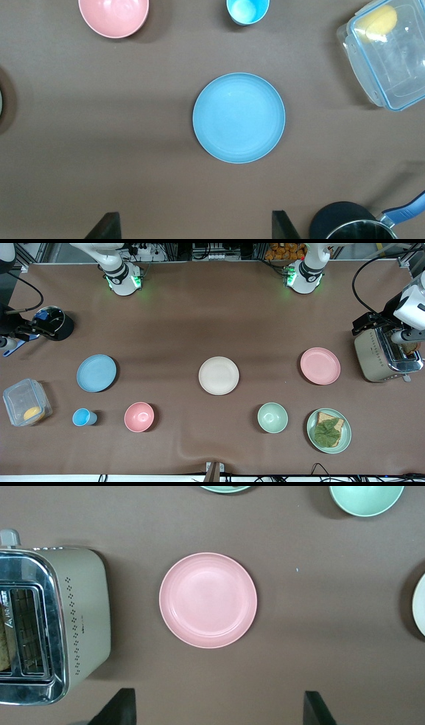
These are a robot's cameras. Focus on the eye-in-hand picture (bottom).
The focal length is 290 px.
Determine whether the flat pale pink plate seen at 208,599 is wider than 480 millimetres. No.
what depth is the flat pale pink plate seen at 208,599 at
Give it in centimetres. 60.1 centimetres.
